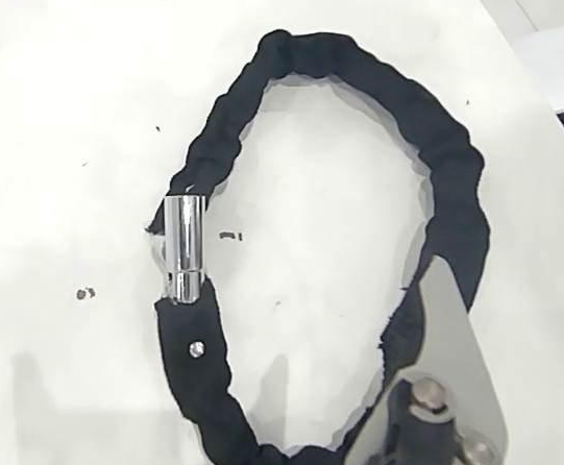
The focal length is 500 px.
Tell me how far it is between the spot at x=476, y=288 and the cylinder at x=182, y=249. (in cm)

13.8 centimeters

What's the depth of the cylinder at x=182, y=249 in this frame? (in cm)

22.5 centimeters

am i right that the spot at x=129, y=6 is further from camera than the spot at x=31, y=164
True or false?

true

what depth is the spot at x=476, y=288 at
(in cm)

25.6 centimeters

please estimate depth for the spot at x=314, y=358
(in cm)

24.7 centimeters

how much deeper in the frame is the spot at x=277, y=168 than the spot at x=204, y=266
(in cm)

5.3 centimeters

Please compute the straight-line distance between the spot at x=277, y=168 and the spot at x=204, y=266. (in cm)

8.1 centimeters

